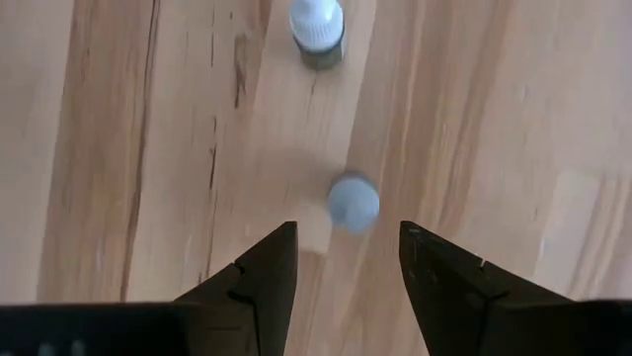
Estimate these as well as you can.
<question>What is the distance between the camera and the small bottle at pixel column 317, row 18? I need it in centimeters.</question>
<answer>Looks like 9.7 centimeters.</answer>
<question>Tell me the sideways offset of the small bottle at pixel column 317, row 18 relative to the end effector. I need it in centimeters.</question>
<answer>1.1 centimeters to the left to line up with the small bottle at pixel column 317, row 18.</answer>
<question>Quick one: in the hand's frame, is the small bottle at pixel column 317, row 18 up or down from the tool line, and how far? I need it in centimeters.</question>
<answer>I'd say 6.7 centimeters up.</answer>
